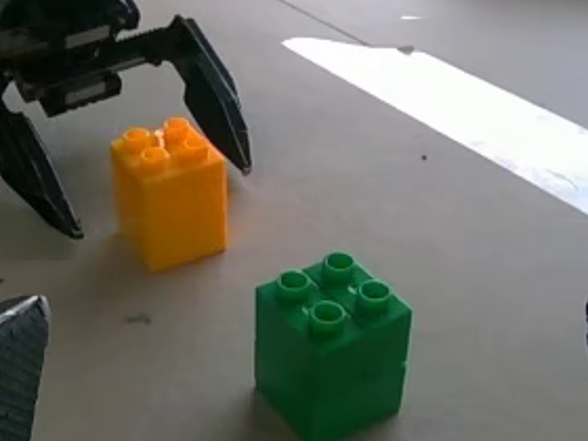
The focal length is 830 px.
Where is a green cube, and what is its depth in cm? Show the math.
Pixel: (334, 330)
Opposite edges: (298, 271), (369, 425)
Size in pixels = √((369 - 298)² + (425 - 271)²) = 170 px
True size ≈ 4.6 cm
Depth = focal length × true size / size in pixels = 830 × 4.6 / 170 = 22.5 cm
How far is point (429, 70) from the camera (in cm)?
42.3
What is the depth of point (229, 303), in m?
0.27
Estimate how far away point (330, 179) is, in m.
0.33
